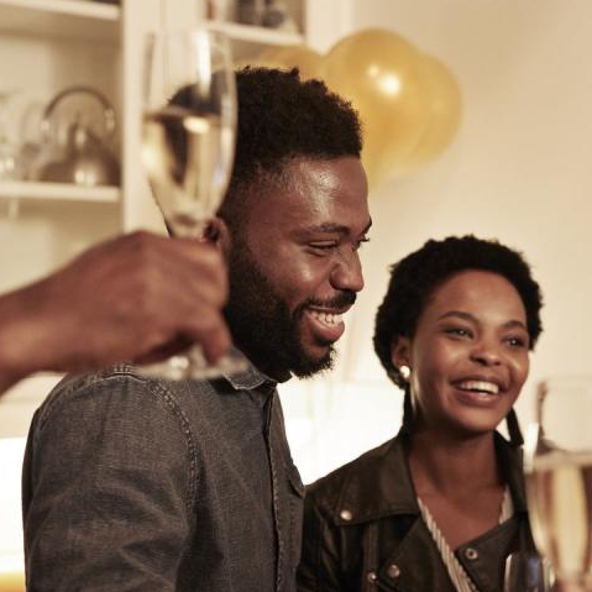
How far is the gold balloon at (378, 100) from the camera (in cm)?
289.3
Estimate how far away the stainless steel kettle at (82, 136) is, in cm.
293.4
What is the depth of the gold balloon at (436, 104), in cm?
302.9
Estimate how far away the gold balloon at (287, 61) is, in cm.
297.9
